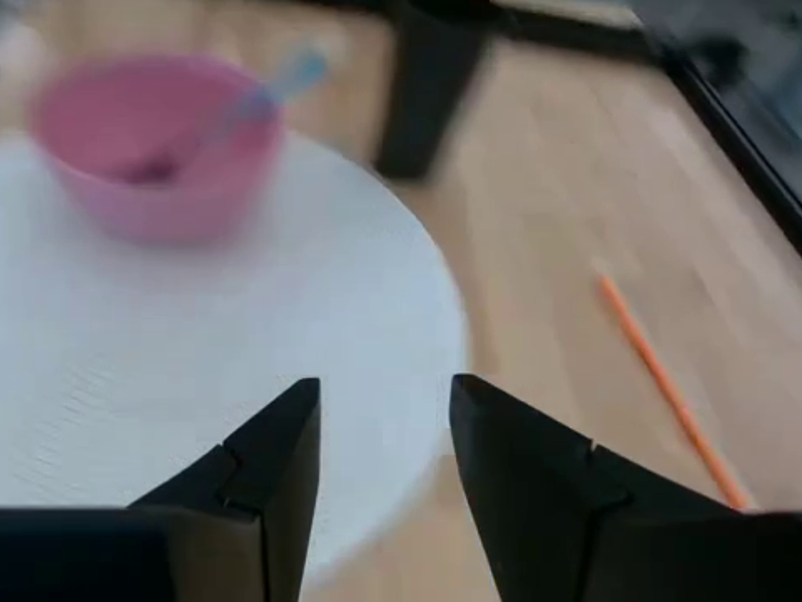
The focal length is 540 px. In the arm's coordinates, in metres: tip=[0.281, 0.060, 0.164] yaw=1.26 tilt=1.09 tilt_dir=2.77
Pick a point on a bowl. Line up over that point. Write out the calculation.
Bowl: pixel (116, 111)
Spot straight below the gripper: (308, 597)
Gap right in the image ≈ -0.142 m
Gap up in the image ≈ 0.277 m
Image right, in the arm's axes = (cos(yaw), sin(yaw)) = (cos(1.26), sin(1.26)) = (0.306, 0.952)
Image up, in the arm's axes = (-sin(yaw), cos(yaw)) = (-0.952, 0.306)
Move = gap right × image right + gap up × image up = -0.142 × (0.306, 0.952) + 0.277 × (-0.952, 0.306) = (-0.307, -0.050) m
Goal = tip + move = (0.281, 0.060) + (-0.307, -0.050) = (-0.026, 0.010) m
Distance to move = √((-0.307)² + (-0.050)²) = 0.311 m
Lined up already (within 0.02 m)? 0.311 ≥ 0.02, so no
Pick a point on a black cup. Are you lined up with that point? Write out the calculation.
Black cup: pixel (450, 35)
Spot straight below the gripper: (308, 597)
Gap right in the image ≈ 0.071 m
Gap up in the image ≈ 0.294 m
Image right, in the arm's axes = (cos(yaw), sin(yaw)) = (cos(1.26), sin(1.26)) = (0.306, 0.952)
Image up, in the arm's axes = (-sin(yaw), cos(yaw)) = (-0.952, 0.306)
Move = gap right × image right + gap up × image up = 0.071 × (0.306, 0.952) + 0.294 × (-0.952, 0.306) = (-0.258, 0.158) m
Goal = tip + move = (0.281, 0.060) + (-0.258, 0.158) = (0.023, 0.218) m
Distance to move = √((-0.258)² + 0.158²) = 0.303 m
Lined up (within 0.02 m)? 0.303 ≥ 0.02, so no
